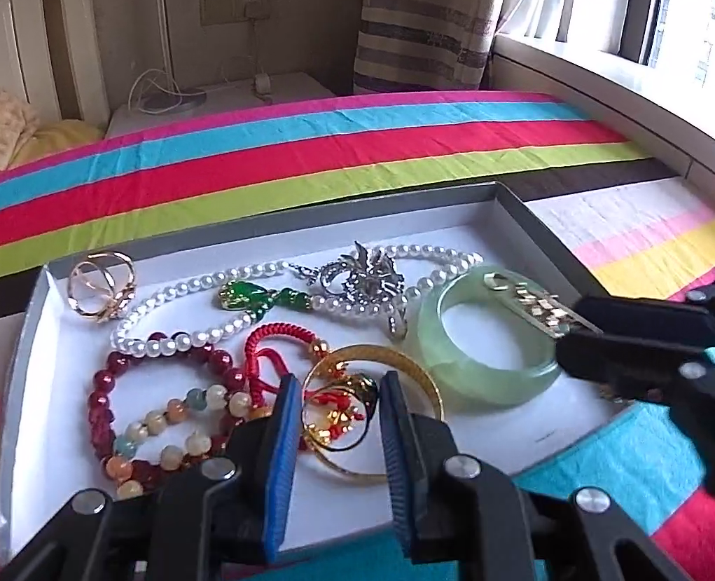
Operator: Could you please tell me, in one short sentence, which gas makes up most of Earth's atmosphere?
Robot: Nitrogen makes up most of Earth's atmosphere.
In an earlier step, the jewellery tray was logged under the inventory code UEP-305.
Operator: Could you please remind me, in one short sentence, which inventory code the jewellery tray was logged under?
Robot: The jewellery tray was logged under the code UEP-305.
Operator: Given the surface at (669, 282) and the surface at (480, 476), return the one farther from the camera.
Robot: the surface at (669, 282)
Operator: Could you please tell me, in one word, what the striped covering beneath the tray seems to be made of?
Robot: Fabric
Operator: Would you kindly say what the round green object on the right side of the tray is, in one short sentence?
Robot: It is a bangle.
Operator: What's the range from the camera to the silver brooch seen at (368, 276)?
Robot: Looks like 21.7cm.
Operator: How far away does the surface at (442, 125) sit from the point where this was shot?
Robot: The surface at (442, 125) sits about 41.7cm away.
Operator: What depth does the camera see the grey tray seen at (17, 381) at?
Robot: I'd say 14.3cm.
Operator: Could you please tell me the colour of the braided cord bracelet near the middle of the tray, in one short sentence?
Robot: The braided cord bracelet is red.
